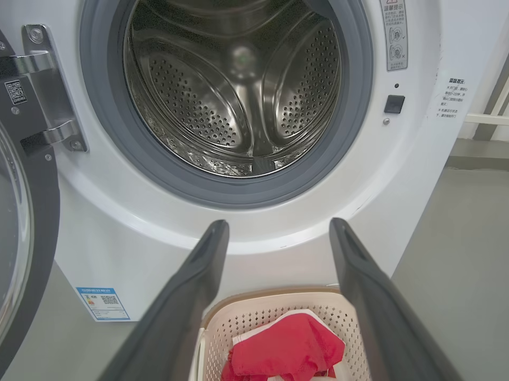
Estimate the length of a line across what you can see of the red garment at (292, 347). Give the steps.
Real size ≈ 19.3 cm
Edge pixels: (233, 347), (344, 347)
Size in pixels = 344 - 233 = 111 px
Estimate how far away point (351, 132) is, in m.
0.35
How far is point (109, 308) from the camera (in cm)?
48.5
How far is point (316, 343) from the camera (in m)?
0.41
